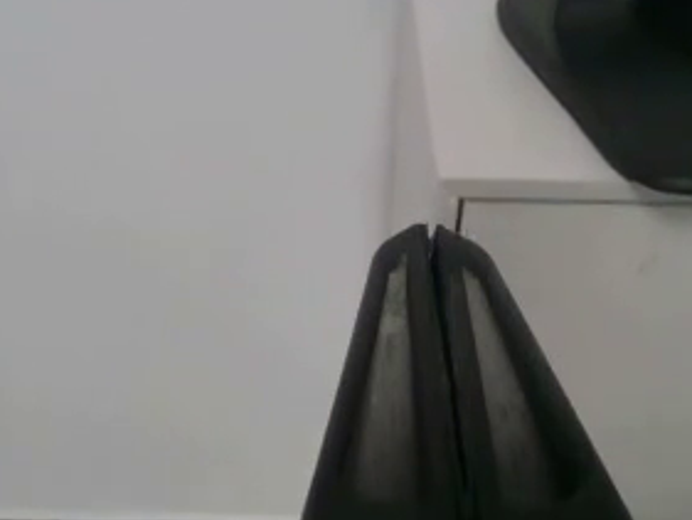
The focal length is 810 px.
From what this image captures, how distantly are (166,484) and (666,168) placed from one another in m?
0.658

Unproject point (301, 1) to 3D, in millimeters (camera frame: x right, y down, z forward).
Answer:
(-29, -163, 512)

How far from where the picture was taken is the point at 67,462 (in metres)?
0.782

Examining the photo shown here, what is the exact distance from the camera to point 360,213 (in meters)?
0.605

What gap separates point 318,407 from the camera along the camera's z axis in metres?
0.717

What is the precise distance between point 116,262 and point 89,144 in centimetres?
10.3

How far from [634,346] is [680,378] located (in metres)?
0.034

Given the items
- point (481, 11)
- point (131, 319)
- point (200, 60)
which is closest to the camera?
point (481, 11)

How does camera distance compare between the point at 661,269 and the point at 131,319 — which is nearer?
the point at 661,269

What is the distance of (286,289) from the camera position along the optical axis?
64.9cm

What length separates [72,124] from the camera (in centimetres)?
56.1

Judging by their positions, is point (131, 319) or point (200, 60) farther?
point (131, 319)

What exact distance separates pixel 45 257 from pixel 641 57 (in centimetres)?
47.0

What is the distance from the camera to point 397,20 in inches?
20.28

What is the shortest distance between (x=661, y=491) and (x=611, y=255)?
175mm

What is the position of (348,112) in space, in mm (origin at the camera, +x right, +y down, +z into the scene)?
(1, -101, 556)

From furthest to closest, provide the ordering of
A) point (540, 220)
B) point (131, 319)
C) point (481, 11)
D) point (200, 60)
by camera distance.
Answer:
point (131, 319) → point (200, 60) → point (481, 11) → point (540, 220)

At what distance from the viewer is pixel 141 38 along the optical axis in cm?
52.5

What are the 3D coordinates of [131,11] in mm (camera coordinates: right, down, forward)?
(-136, -157, 516)

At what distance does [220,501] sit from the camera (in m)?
0.827

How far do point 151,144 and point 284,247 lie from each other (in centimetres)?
12.6

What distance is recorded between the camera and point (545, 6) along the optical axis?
1.102ft

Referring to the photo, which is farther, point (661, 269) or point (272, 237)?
point (272, 237)
